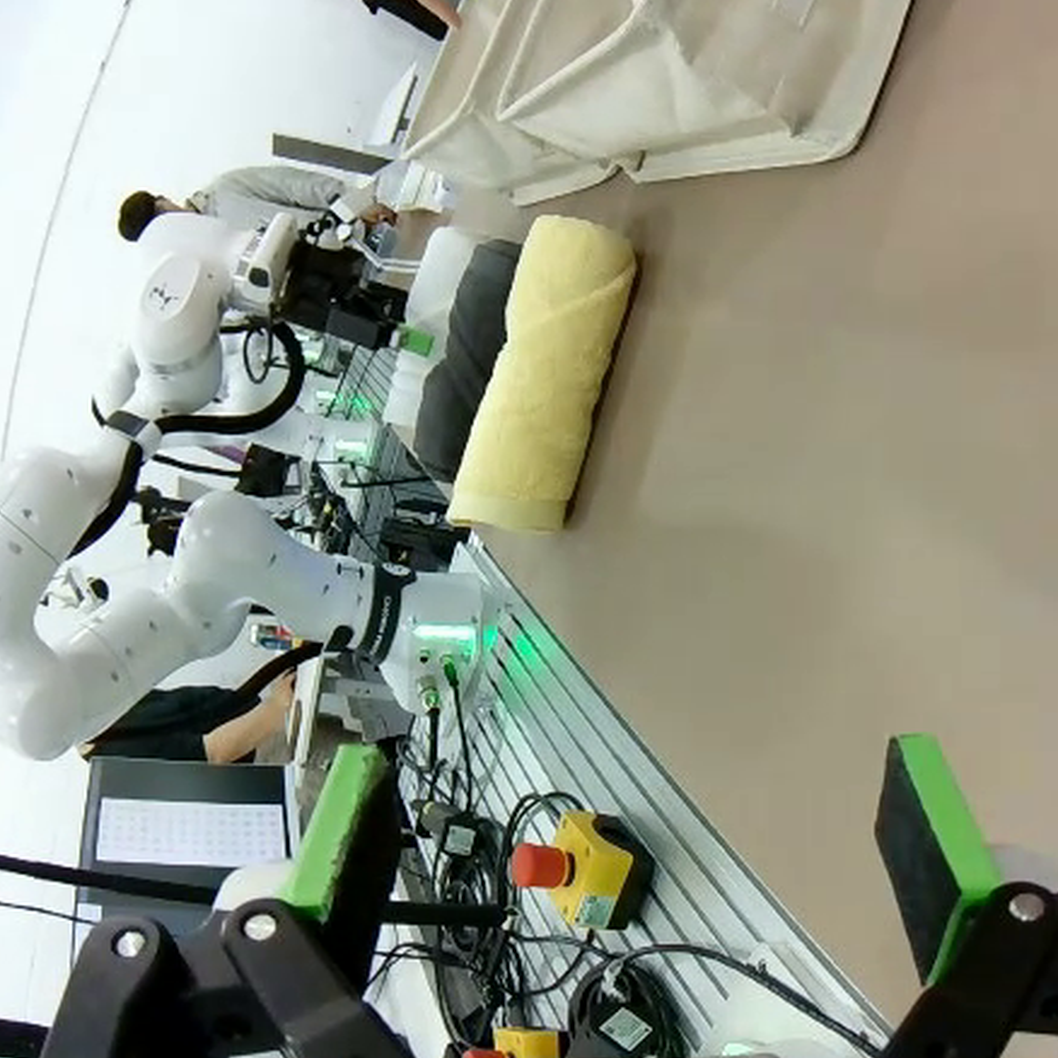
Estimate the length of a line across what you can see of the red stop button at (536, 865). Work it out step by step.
Real size ≈ 4.9 cm
Opposite edges: (510, 865), (571, 865)
Size in pixels = 571 - 510 = 61 px
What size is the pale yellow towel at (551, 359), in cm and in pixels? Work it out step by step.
Real size ≈ 21.1 cm
Opposite edges: (502, 529), (591, 223)
Size in pixels = sqrt((591 - 502)^2 + (529 - 223)^2) = 319 px
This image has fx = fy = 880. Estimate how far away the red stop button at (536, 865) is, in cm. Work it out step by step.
Distance from the camera = focal length * real size / size in pixels = 880 * 4.9 / 61 = 70.7 cm
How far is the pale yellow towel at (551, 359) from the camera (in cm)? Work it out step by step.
Distance from the camera = focal length * real size / size in pixels = 880 * 21.1 / 319 = 58.2 cm
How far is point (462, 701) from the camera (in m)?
1.10
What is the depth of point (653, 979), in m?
0.64
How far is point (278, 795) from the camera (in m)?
1.31
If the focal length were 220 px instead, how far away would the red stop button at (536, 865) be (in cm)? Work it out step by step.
Distance from the camera = focal length * real size / size in pixels = 220 * 4.9 / 61 = 17.7 cm
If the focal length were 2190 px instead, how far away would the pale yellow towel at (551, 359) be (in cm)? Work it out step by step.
Distance from the camera = focal length * real size / size in pixels = 2190 * 21.1 / 319 = 144.9 cm
